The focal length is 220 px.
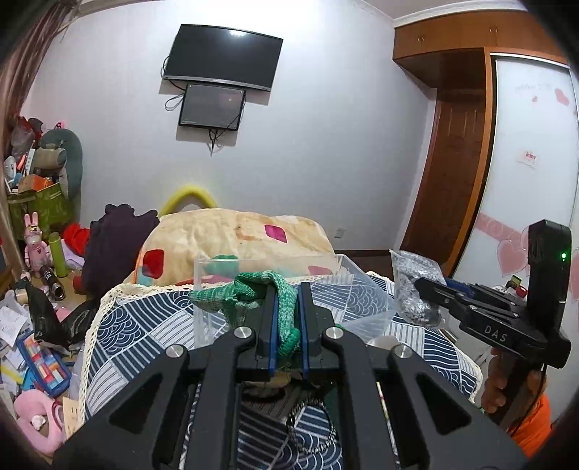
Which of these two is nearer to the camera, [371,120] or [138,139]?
[138,139]

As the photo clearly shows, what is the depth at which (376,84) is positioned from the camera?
5.047ft

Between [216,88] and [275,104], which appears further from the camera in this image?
[275,104]

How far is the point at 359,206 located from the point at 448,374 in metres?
1.880

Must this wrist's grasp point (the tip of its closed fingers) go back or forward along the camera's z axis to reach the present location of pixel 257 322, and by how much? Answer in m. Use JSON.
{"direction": "back", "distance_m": 0.042}

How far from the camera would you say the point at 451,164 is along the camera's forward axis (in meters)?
1.677

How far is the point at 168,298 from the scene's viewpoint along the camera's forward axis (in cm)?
31.4

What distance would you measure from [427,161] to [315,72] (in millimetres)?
1502

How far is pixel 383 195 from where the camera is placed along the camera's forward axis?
204.8 cm

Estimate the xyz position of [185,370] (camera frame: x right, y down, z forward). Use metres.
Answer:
(-0.037, 0.048, 0.061)

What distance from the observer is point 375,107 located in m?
1.633

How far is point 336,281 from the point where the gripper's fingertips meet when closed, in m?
0.302

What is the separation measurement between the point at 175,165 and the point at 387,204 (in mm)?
1947

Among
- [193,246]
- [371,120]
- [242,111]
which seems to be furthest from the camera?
[371,120]

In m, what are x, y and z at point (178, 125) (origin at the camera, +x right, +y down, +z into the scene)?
(-0.735, -0.711, 1.209)

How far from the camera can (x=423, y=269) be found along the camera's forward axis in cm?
18.9

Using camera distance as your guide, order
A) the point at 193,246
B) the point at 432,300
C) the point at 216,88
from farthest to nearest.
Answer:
1. the point at 216,88
2. the point at 193,246
3. the point at 432,300

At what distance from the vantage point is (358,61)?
4.592 feet

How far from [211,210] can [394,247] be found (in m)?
2.241

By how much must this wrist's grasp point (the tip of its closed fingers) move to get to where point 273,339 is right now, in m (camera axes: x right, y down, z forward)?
(-0.006, 0.006, -0.051)

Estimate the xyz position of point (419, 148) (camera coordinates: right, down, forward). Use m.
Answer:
(1.412, -0.928, 1.991)

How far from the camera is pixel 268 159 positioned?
1.532m

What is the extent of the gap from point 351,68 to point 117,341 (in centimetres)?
207.3

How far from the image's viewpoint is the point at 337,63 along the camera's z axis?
136.2 centimetres

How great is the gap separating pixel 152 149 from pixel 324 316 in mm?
1568

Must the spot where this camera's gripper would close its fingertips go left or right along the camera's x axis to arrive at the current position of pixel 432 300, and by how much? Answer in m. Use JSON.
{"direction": "right", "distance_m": 0.127}

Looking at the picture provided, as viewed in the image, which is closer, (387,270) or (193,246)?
(193,246)
